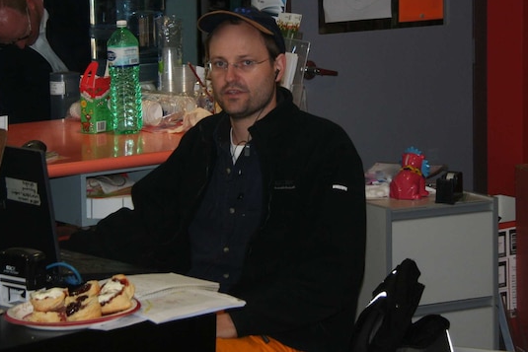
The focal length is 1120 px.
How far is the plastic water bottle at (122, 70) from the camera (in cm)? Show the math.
Endpoints: (121, 19), (128, 134)
Real size ≈ 40.5 cm
Size in the image = sqrt((128 - 121)^2 + (134 - 19)^2) = 115 px
Distance from the camera = focal length * real size / size in the image = 1120 * 40.5 / 115 = 394.4 cm
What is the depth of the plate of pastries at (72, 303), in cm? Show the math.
Endpoints: (5, 319), (135, 294)
Real size ≈ 23.5 cm
Size in the image = sqrt((135 - 5)^2 + (319 - 294)^2) = 132 px
Distance from the camera = focal length * real size / size in the image = 1120 * 23.5 / 132 = 199.4 cm
